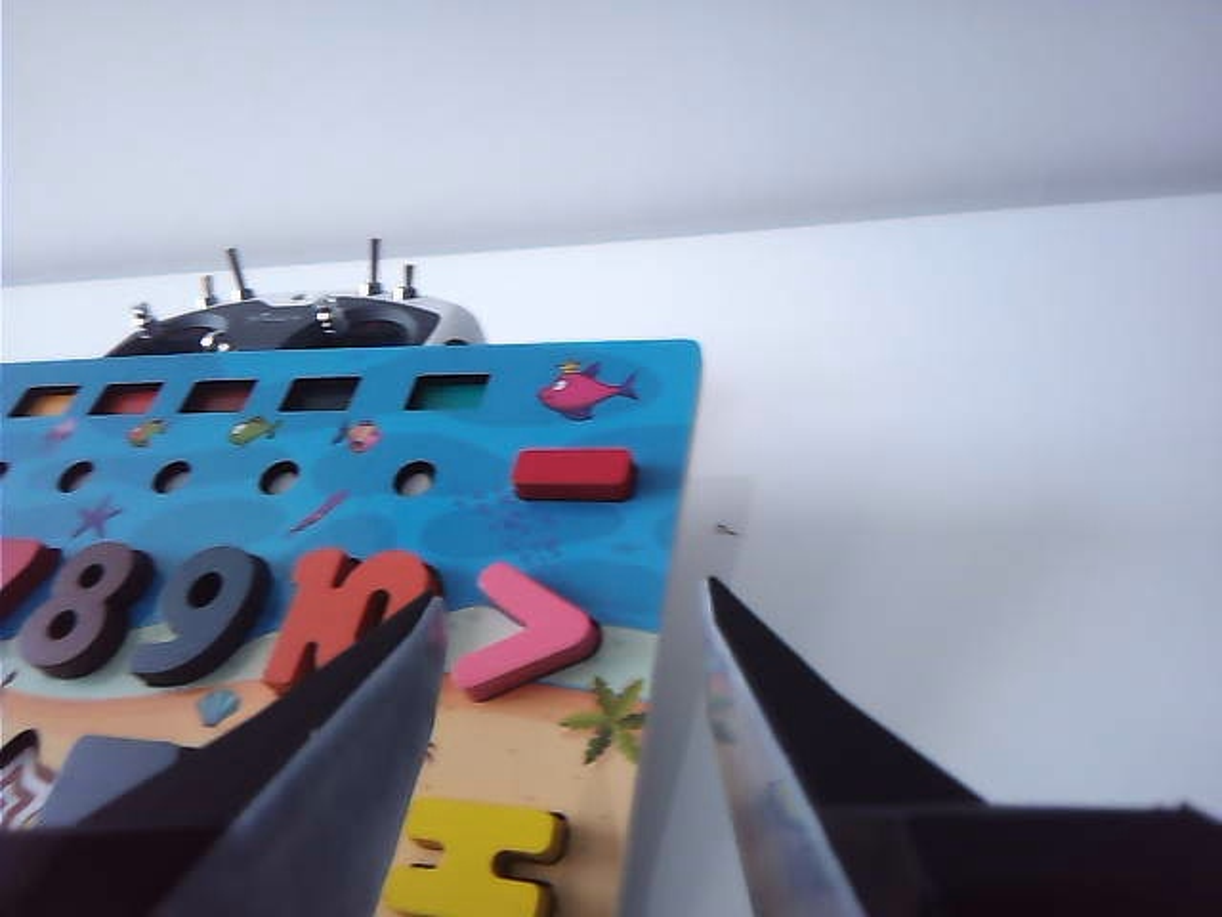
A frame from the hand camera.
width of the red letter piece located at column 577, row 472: 14 mm.
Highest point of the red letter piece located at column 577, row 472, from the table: 62 mm.
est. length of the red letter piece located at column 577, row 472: 33 mm.
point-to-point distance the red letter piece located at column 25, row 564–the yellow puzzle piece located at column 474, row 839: 164 mm.
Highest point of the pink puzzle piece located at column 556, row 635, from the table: 49 mm.
